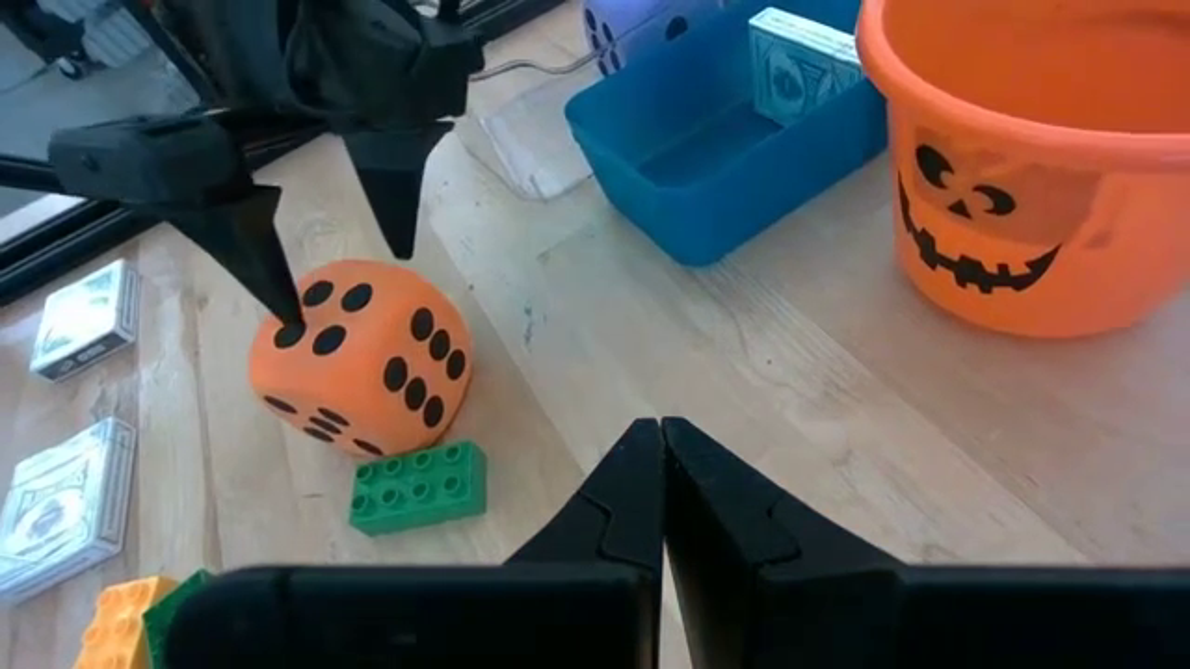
> If a tool must reach the small yellow plastic brick located at 114,638 from the side facing the purple die located at 629,26, is that right or left, from the camera's view?
right
> From the camera's view, which side of the purple die located at 629,26 should you push, left or right, to slide it away from the small yellow plastic brick located at 114,638?
left
> When a scanner sweeps this picture from top to bottom, does it reach the purple die located at 629,26 earlier than the green brick located at 419,489?
yes
